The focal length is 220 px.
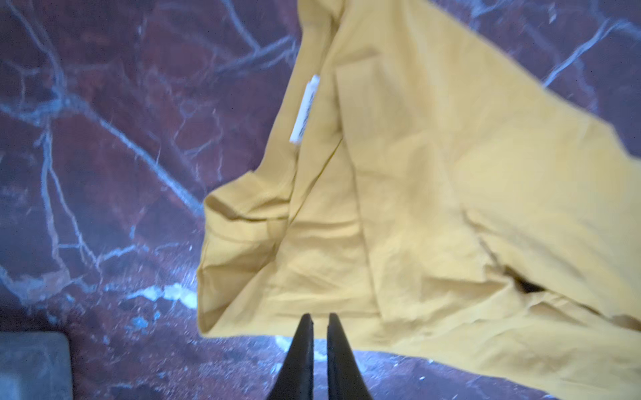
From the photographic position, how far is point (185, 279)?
0.168m

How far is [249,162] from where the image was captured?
0.541 ft

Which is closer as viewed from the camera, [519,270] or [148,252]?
[148,252]

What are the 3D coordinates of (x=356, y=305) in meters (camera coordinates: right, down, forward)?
(0.026, 0.068, 0.154)

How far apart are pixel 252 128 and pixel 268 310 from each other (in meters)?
0.117

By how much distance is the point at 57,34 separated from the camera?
138 millimetres

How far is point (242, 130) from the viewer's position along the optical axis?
0.161 metres

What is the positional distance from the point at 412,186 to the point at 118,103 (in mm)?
201

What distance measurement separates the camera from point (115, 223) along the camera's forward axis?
15.6 cm

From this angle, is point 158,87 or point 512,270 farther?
point 512,270

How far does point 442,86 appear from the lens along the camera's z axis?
0.169m

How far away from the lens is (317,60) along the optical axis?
0.155 metres

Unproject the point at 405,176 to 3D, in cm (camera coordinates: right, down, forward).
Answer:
(5.8, -1.4, 15.0)

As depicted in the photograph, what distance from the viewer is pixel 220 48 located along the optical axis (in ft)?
0.497

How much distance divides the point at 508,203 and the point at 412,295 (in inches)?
4.62

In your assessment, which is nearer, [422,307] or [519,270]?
[422,307]

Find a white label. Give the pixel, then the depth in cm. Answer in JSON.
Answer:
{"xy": [304, 109], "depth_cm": 16.0}

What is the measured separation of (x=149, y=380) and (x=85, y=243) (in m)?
0.109
